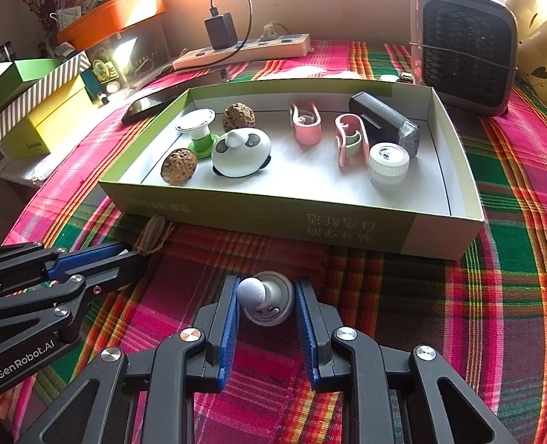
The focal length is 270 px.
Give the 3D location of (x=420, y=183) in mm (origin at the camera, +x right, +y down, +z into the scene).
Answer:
(99, -25, 158)

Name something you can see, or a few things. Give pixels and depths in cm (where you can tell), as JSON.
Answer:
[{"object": "plaid cloth", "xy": [525, 316]}, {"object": "small round gadget", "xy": [268, 301], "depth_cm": 10.3}]

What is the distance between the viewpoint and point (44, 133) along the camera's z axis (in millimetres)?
325

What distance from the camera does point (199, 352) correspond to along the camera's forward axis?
74 millimetres

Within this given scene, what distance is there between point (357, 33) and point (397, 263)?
505 mm

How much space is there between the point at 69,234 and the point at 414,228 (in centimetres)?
26.7

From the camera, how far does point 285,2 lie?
1.348 ft

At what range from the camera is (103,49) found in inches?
16.15

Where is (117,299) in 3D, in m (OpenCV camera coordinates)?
(-0.099, 0.050, 0.143)

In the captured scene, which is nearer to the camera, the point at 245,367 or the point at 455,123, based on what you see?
the point at 245,367

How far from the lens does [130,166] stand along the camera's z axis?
191 mm

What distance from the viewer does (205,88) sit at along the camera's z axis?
240 mm

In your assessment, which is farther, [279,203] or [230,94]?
[230,94]

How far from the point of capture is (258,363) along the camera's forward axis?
111 millimetres

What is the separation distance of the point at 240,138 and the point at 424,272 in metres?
0.15

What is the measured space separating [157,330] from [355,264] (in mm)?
113

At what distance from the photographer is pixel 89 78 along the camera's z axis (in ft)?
1.52

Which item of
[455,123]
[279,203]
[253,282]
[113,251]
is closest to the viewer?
[253,282]
